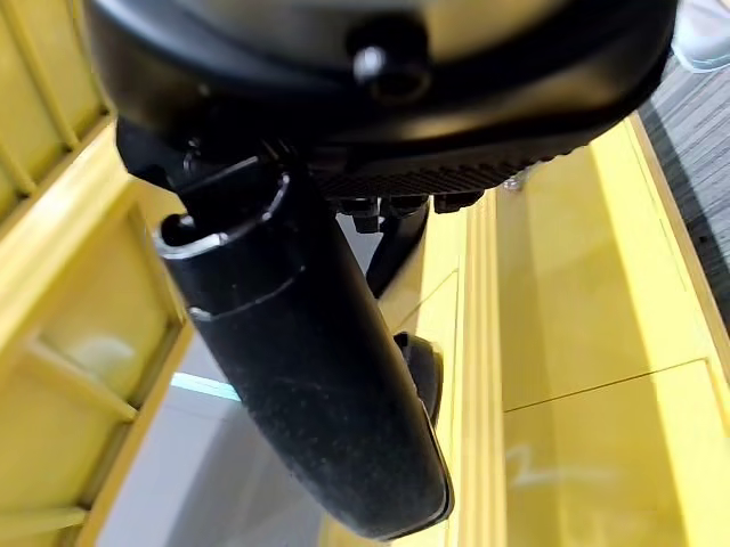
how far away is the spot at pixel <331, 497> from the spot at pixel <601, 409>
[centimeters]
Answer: My estimate is 66.3 centimeters.
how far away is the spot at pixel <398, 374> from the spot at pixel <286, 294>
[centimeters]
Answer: My estimate is 3.2 centimeters.
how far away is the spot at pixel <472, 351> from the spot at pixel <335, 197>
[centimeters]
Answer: My estimate is 33.1 centimeters.
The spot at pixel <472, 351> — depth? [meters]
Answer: 0.370 meters.
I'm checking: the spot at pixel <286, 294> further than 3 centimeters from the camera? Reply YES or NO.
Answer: YES
